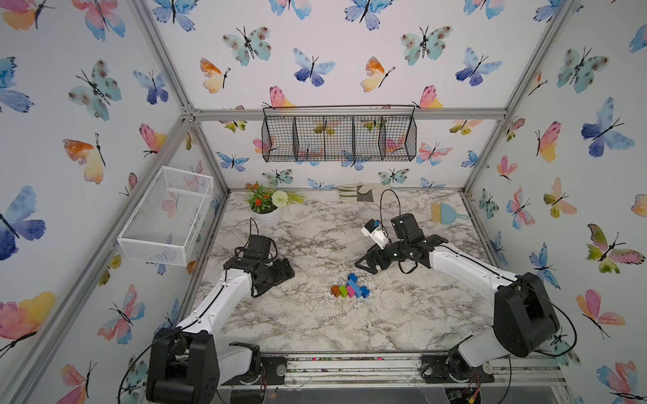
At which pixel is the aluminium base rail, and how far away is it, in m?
(359, 371), 0.764 m
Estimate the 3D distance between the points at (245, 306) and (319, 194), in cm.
59.8
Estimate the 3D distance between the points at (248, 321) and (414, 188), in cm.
94.1
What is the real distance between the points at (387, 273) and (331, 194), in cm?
47.2
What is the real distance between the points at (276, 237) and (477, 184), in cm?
97.1
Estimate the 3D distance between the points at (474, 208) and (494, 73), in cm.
59.2
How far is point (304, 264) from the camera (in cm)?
98.3
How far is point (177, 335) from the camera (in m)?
0.43
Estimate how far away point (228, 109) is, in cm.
96.0
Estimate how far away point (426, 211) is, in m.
1.15
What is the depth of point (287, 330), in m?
0.83
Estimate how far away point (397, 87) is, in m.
0.90
